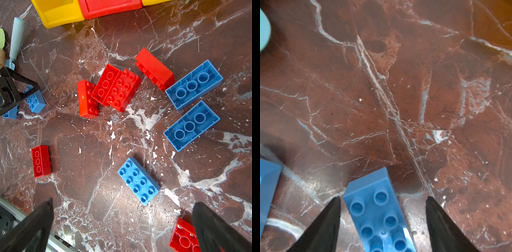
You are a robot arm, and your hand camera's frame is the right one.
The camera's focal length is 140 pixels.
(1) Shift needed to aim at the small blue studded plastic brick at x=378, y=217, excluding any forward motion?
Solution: Approximately 0.3 cm to the left and 0.4 cm down.
